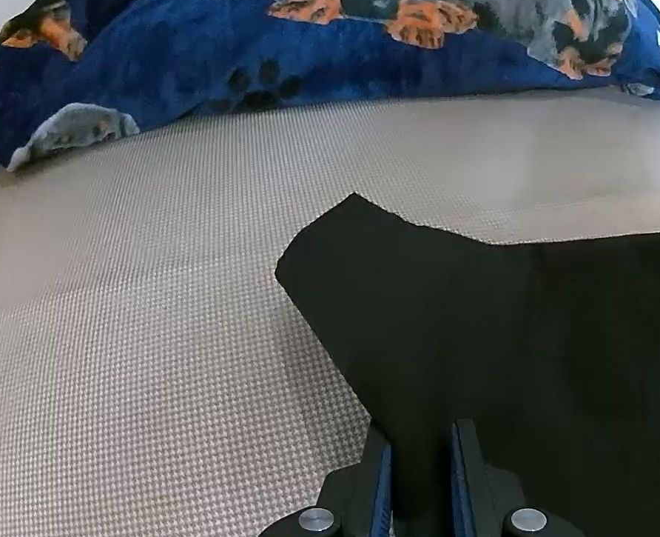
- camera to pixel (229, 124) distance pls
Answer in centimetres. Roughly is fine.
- 37 centimeters
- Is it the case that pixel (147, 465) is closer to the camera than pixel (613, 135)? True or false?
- True
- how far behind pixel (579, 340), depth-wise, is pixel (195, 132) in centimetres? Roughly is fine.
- 20 centimeters
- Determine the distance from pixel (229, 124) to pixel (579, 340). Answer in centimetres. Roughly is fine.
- 32 centimeters
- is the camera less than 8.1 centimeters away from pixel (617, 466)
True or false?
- False
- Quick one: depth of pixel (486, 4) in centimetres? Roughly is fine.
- 35 centimeters
